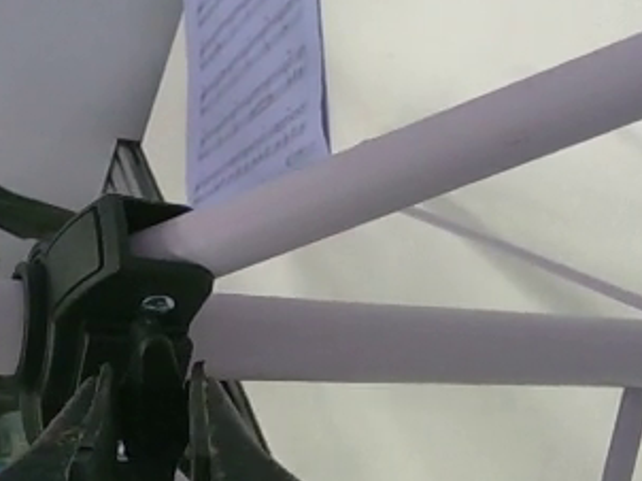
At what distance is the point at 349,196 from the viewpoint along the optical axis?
0.147m

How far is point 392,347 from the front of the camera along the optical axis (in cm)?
19.5

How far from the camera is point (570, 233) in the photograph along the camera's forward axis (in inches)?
14.35

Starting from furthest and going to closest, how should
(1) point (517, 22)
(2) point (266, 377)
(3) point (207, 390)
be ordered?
(1) point (517, 22) → (2) point (266, 377) → (3) point (207, 390)

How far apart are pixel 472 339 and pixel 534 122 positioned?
7.7 cm

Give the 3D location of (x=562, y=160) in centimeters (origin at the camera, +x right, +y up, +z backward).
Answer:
(10.0, 3.3, -37.2)

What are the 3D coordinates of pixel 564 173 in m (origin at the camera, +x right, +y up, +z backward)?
(0.100, 0.028, -0.370)

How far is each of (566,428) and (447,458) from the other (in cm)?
7.5

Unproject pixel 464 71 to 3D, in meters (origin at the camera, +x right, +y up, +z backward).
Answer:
(0.069, 0.083, -0.431)

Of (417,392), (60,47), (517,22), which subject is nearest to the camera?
(517,22)

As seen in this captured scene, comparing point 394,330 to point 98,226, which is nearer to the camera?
point 98,226

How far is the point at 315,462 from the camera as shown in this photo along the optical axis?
510 mm

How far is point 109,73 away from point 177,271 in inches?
29.21

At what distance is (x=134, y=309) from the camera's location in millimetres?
143

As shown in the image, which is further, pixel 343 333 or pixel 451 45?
pixel 451 45

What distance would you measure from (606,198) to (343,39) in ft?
0.757

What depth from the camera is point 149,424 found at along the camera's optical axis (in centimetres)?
13.5

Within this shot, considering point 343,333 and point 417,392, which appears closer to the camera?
point 343,333

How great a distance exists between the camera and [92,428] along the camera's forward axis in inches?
4.21

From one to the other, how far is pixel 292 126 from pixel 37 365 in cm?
43.7

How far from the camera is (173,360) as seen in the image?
139 millimetres

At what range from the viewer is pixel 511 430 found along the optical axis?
14.97 inches
